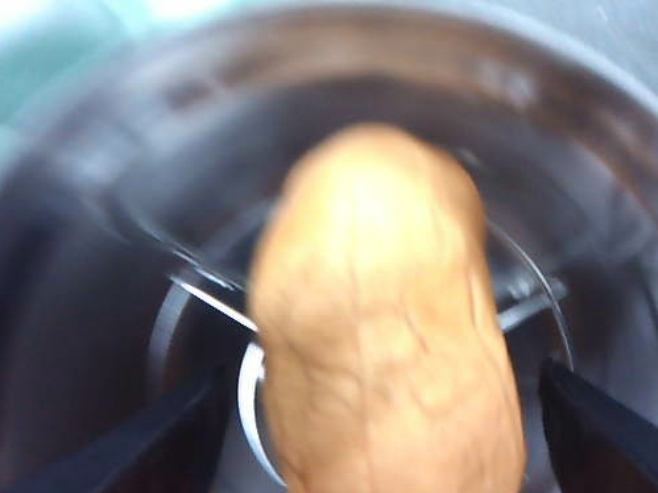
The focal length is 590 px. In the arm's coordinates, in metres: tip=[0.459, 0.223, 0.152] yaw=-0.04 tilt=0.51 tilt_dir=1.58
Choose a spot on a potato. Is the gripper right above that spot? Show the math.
Potato: at (381, 320)
Spot straight below the gripper: (388, 381)
Error right in the picture: about -0.002 m
Error up in the picture: about 0.013 m
Picture right, in the arm's axes = (cos(yaw), sin(yaw)) = (cos(-0.04), sin(-0.04)) = (0.999, -0.040)
Picture up, in the arm's axes = (-sin(yaw), cos(yaw)) = (0.040, 0.999)
Move = error right * picture right + error up * picture up = -0.002 * (0.999, -0.040) + 0.013 * (0.040, 0.999) = (-0.001, 0.013) m
Goal = tip + move = (0.459, 0.223) + (-0.001, 0.013) = (0.458, 0.236) m
Distance to move = sqrt((-0.001)^2 + 0.013^2) = 0.013 m
Lined up (within 0.02 m)? 0.013 < 0.02, so yes
